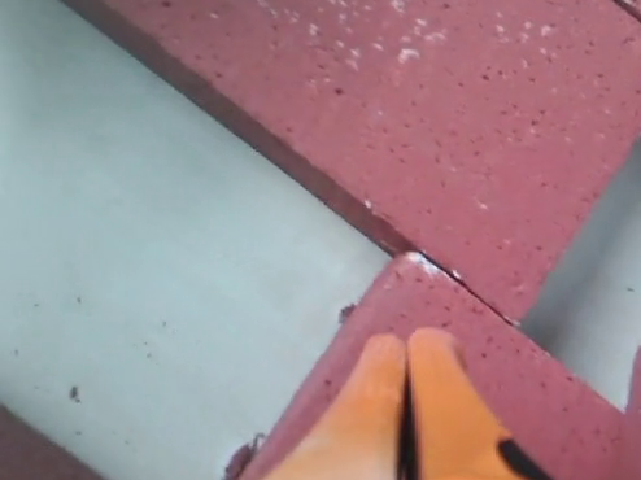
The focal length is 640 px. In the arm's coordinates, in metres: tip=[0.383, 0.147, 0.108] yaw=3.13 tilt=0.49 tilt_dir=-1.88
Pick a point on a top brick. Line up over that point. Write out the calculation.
Top brick: at (443, 79)
Going straight down, the gripper lands at: (367, 344)
Offset right in the picture ≈ 0.025 m
Offset up in the picture ≈ 0.087 m
Picture right, in the arm's axes = (cos(yaw), sin(yaw)) = (cos(3.13), sin(3.13)) = (-1.000, 0.012)
Picture up, in the arm's axes = (-sin(yaw), cos(yaw)) = (-0.012, -1.000)
Move = offset right × picture right + offset up × picture up = 0.025 × (-1.000, 0.012) + 0.087 × (-0.012, -1.000) = (-0.026, -0.087) m
Goal = tip + move = (0.383, 0.147) + (-0.026, -0.087) = (0.357, 0.060) m
Length of the move = √((-0.026)² + (-0.087)²) = 0.091 m
Already lined up (within 0.02 m)? 0.091 ≥ 0.02, so no
